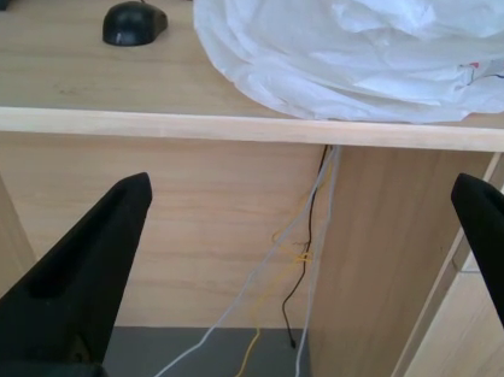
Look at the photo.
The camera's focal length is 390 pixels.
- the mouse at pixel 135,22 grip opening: 6.5 centimetres
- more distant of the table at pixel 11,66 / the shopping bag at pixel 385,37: the table
